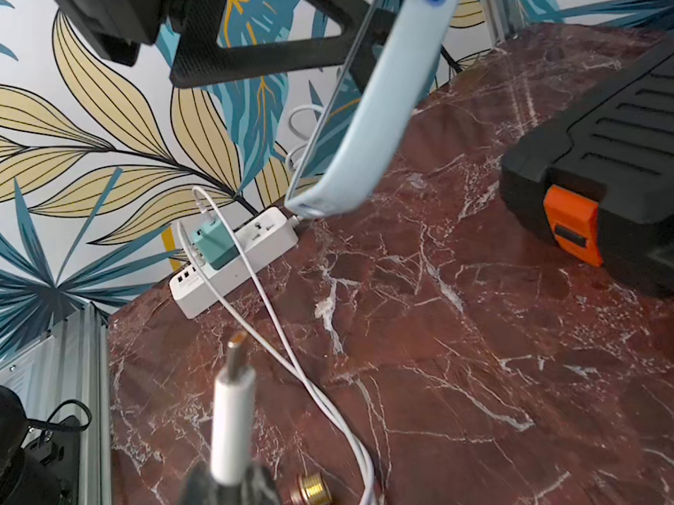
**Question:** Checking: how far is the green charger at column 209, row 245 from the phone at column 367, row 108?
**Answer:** 44.2 centimetres

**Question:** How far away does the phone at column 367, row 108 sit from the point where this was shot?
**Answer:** 10.2 centimetres

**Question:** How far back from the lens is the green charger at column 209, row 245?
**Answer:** 51.7 centimetres

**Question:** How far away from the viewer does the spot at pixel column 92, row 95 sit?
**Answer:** 54.1 centimetres

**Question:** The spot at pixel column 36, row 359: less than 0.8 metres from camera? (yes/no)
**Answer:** Yes

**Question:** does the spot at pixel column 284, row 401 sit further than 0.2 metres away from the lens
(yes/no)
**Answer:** Yes

